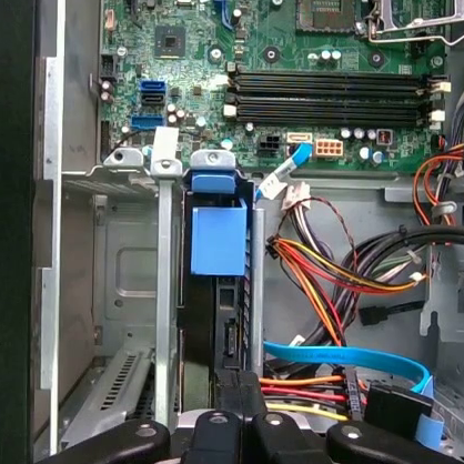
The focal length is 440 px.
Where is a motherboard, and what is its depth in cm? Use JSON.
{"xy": [235, 48], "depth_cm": 30.5}
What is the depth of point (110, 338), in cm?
31.9
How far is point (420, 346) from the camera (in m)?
0.324
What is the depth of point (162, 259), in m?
0.172
